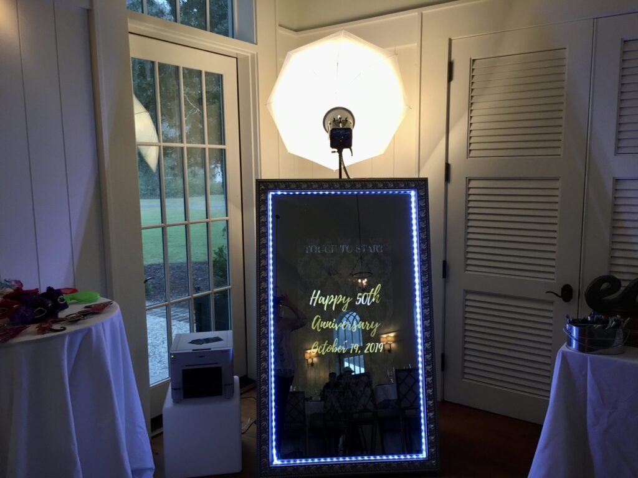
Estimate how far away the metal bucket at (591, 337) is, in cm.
260.2
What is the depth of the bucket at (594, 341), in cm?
260.2
